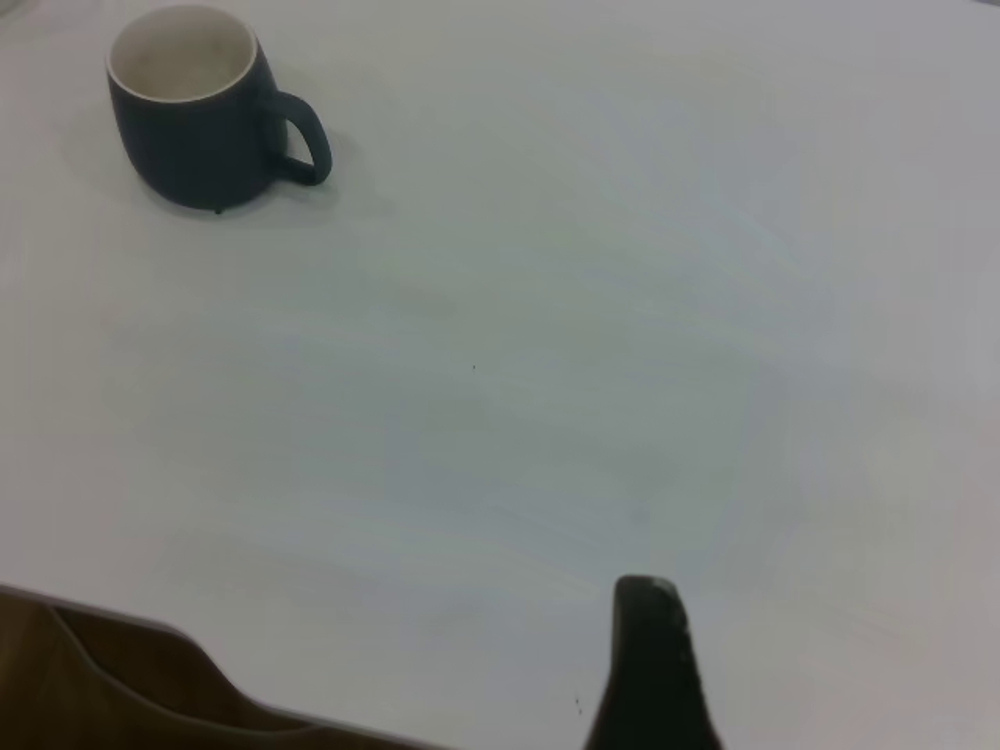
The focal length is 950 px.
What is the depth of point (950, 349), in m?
0.543
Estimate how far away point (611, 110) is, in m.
0.629
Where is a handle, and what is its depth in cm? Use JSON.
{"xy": [278, 102], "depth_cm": 52.7}
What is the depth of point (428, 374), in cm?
52.9
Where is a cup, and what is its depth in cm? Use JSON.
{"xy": [199, 105], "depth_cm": 49.9}
